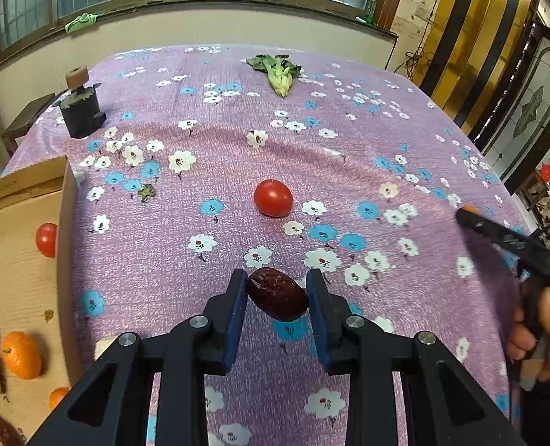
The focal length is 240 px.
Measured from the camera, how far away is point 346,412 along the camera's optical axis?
12.3cm

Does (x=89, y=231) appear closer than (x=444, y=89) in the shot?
Yes

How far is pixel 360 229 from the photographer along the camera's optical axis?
215 mm

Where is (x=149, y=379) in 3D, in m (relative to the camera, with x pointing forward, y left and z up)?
(0.063, 0.044, -0.055)

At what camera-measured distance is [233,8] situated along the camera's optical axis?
2.632ft

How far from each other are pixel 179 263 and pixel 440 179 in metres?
0.351

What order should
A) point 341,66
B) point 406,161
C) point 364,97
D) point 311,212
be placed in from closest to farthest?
1. point 311,212
2. point 406,161
3. point 364,97
4. point 341,66

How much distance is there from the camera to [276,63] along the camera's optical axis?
0.388 m

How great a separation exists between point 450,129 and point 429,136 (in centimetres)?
13.6

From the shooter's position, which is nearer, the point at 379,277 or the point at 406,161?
the point at 379,277

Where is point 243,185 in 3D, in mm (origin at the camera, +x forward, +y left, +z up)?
(223, 29, 35)

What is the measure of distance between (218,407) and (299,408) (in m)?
0.051

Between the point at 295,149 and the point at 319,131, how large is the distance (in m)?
0.080

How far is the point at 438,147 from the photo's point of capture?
1.159 ft

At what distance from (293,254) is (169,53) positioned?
1.819 feet

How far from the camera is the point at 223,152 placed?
0.786ft

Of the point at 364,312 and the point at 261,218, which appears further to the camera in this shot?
the point at 261,218

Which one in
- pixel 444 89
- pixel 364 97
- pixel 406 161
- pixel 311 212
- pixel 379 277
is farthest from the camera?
pixel 444 89

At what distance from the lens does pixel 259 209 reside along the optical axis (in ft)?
0.654

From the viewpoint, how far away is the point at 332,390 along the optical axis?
0.132 metres

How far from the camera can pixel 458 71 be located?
85.0 cm

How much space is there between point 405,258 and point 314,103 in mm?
273

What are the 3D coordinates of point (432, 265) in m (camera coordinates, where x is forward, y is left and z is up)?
(0.204, -0.157, -0.045)
